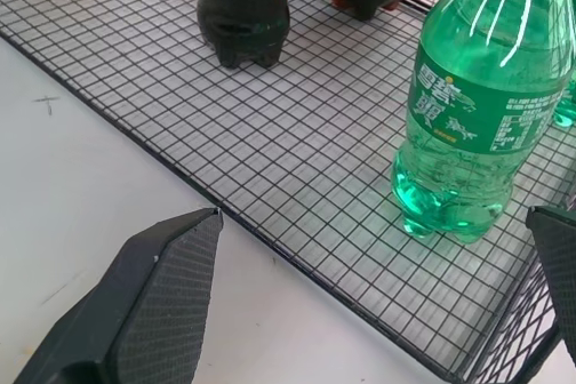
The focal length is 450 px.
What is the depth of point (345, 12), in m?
0.374
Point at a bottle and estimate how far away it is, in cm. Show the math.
Pixel: (496, 57)
Edge pixels: (416, 57), (563, 89)
Size in pixels = √((563 − 416)² + (89 − 57)²) = 150 px
Real size ≈ 5.8 cm
Distance = focal length × real size ÷ size in pixels = 450 × 5.8 ÷ 150 = 17.4 cm
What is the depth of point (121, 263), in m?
0.069
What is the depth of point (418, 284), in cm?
22.9
